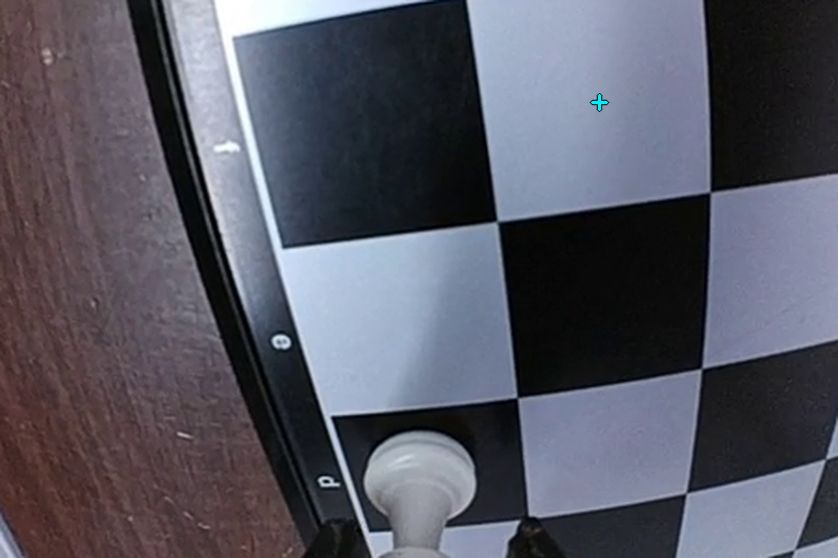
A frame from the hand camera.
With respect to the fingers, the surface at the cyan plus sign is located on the right.
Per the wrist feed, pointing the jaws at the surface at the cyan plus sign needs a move up.
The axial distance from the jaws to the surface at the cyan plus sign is 1.7 cm.
